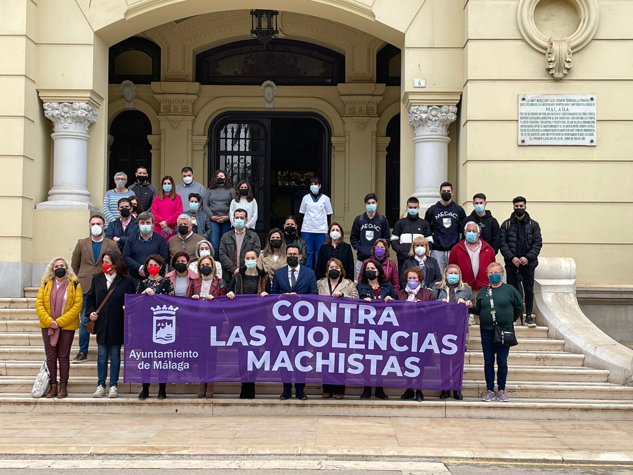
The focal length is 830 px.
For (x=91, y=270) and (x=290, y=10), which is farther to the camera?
(x=290, y=10)

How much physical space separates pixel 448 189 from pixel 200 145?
7933 millimetres

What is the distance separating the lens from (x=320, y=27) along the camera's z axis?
18922 mm

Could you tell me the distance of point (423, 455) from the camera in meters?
8.16

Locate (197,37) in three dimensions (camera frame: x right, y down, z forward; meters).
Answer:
(-2.74, -4.59, 19.08)

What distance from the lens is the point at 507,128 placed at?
14.1 meters

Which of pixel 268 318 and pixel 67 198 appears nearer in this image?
pixel 268 318

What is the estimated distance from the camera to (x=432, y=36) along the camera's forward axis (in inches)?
582

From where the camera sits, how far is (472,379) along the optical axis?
11234mm

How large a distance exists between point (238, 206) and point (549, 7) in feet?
21.0

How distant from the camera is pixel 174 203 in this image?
13.4 meters

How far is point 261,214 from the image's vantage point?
19312 mm

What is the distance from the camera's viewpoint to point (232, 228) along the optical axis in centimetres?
1354

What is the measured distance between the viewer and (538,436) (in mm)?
9133

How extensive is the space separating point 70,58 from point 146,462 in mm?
9118

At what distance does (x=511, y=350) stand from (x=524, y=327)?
0.72m

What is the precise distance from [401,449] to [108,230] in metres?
6.09

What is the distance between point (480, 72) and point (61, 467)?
31.6ft

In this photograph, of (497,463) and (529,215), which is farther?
(529,215)

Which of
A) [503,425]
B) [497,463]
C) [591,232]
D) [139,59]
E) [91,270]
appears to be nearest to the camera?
[497,463]

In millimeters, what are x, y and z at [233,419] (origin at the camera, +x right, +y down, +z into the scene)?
(-995, 2176, 9906)

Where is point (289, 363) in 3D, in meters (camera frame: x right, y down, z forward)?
(-0.35, 1.62, 10.65)

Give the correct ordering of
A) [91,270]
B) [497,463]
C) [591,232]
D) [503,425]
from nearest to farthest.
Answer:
[497,463] → [503,425] → [91,270] → [591,232]
